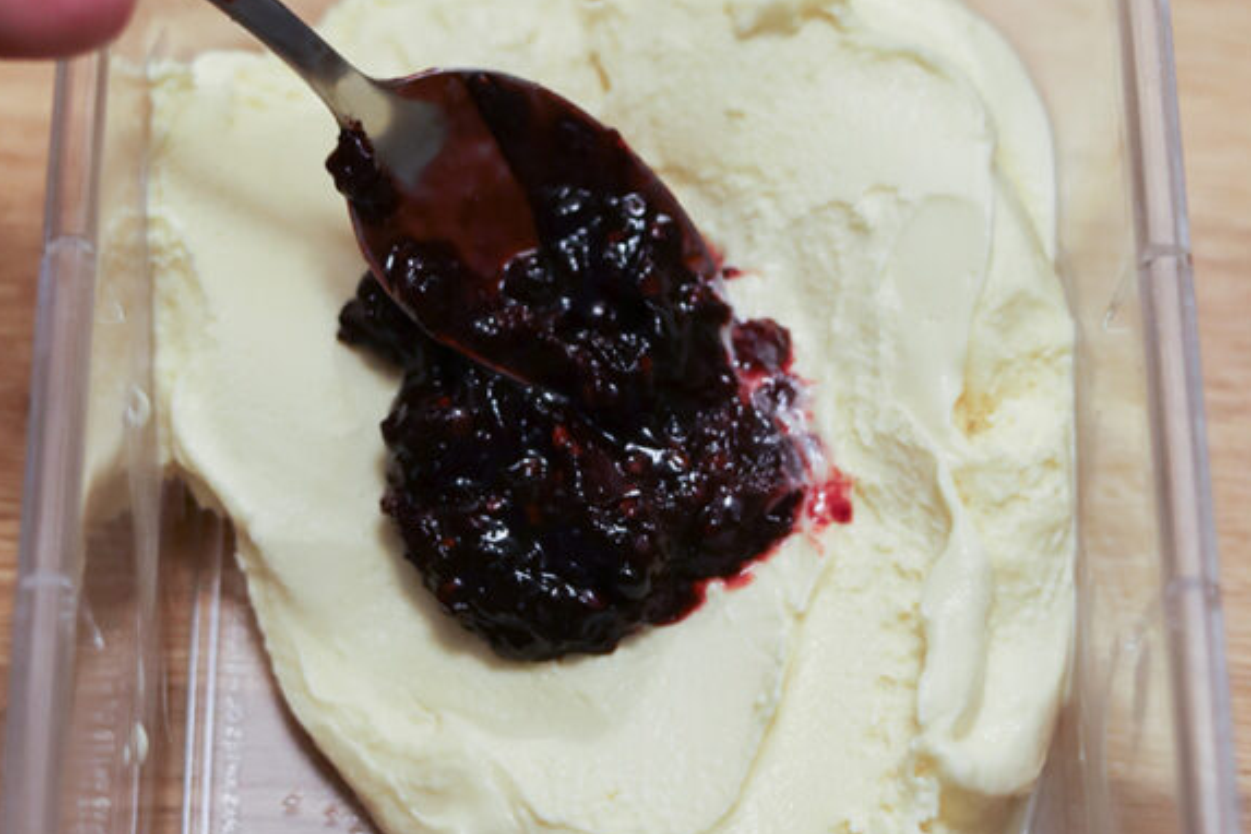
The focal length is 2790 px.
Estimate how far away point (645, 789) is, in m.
0.332
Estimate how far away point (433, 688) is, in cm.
34.0
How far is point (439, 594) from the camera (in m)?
0.333
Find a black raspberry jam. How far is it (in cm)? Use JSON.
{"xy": [612, 420], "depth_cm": 33.6}
